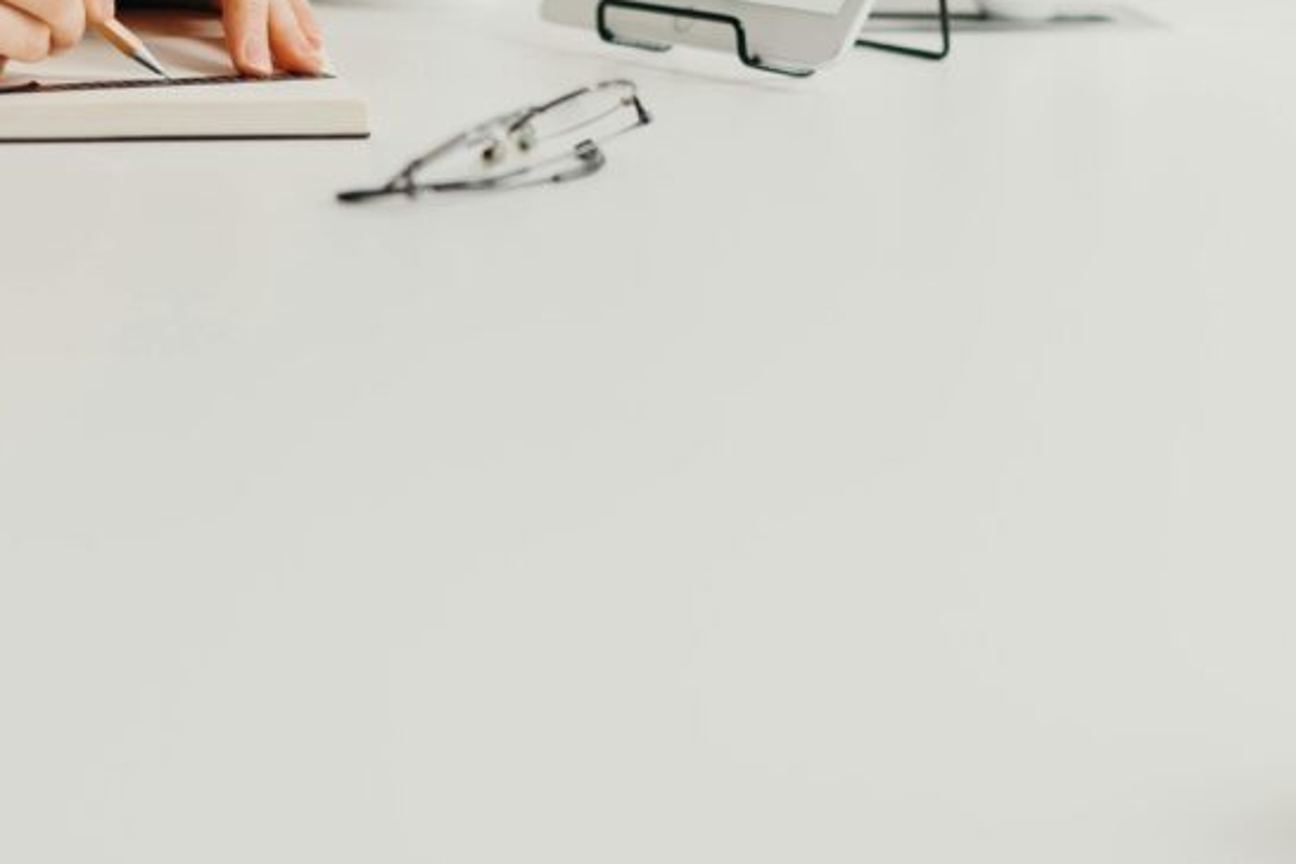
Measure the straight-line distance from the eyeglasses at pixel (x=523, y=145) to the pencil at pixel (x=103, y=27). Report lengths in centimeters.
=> Somewhere around 16.6 cm.
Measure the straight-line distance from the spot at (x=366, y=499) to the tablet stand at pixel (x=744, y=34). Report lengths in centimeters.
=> Somewhere around 48.8 cm.
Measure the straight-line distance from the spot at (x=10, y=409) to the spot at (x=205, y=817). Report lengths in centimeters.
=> Somewhere around 20.3 cm.
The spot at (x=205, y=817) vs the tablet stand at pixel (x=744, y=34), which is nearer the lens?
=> The spot at (x=205, y=817) is closer.
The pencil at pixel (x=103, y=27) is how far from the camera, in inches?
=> Around 56.9 in.
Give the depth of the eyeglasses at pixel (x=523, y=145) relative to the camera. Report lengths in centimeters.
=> Somewhere near 136.8 cm.
